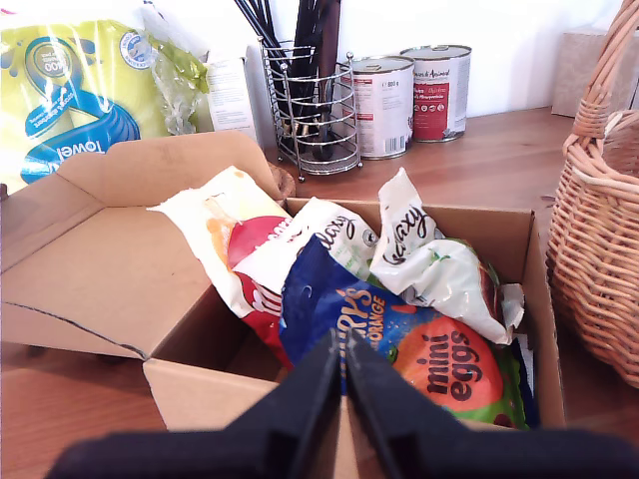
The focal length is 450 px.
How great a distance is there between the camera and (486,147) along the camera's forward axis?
23.46 inches

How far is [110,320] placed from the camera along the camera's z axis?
283 mm

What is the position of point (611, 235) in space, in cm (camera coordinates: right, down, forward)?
(16.0, -0.6, 25.6)

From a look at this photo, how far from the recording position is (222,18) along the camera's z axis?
61.7cm

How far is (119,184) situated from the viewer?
421mm

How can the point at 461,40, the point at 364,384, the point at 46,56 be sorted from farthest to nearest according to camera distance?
the point at 461,40
the point at 46,56
the point at 364,384

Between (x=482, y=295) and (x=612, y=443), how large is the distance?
229 mm

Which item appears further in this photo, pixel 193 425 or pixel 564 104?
pixel 564 104

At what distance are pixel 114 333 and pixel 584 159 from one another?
30.2 centimetres

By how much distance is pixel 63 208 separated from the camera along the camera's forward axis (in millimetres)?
416

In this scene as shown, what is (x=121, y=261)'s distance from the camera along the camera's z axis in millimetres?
350

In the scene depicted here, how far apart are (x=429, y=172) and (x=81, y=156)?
37.3 cm

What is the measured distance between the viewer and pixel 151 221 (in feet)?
1.33

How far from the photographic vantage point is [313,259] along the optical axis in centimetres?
26.3

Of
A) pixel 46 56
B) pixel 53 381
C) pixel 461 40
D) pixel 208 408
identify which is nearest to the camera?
pixel 208 408

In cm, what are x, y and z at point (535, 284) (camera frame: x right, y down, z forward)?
(13.9, 2.7, 30.2)

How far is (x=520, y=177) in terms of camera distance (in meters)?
0.51

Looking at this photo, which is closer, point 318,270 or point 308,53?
point 318,270

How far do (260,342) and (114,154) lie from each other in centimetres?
22.6

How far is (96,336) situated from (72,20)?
413mm

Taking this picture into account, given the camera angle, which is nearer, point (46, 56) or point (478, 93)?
point (46, 56)

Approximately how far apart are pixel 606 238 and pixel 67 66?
554 mm

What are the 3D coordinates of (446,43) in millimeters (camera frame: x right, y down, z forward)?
(180, -302, 680)
